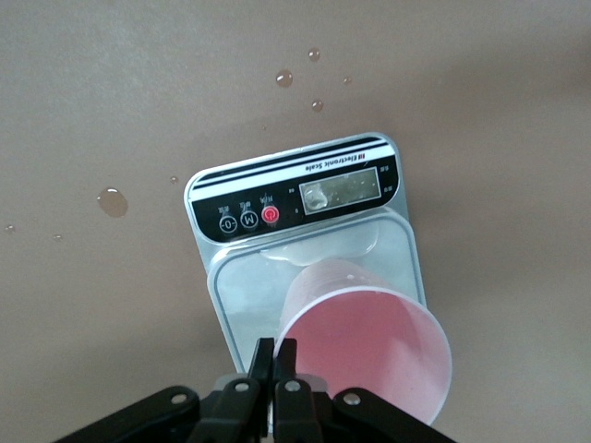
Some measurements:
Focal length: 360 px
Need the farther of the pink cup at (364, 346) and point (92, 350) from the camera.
Point (92, 350).

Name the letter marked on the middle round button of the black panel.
The letter M

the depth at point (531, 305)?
0.316 m.

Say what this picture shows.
A black gripper is at a pink cup tilted over a small electronic scale on a beige surface dotted with droplets.

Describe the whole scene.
A silver electronic scale with a black control panel and a small display sits upside down to the camera on a plain beige surface. A pink cup is tilted over its weighing platform, next to the black jaws of a gripper at the bottom of the view. Clear droplets are scattered on the surface around the scale, and some liquid appears to be on the scale too.

